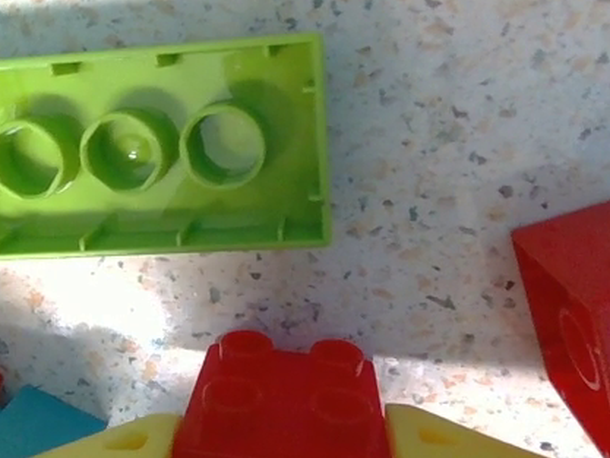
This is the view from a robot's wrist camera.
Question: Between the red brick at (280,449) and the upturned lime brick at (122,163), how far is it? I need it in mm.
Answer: The distance is about 50 millimeters.

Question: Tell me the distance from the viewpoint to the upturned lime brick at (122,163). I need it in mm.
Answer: Its depth is about 91 millimeters.

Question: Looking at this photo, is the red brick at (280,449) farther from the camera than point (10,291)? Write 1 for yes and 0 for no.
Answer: 0

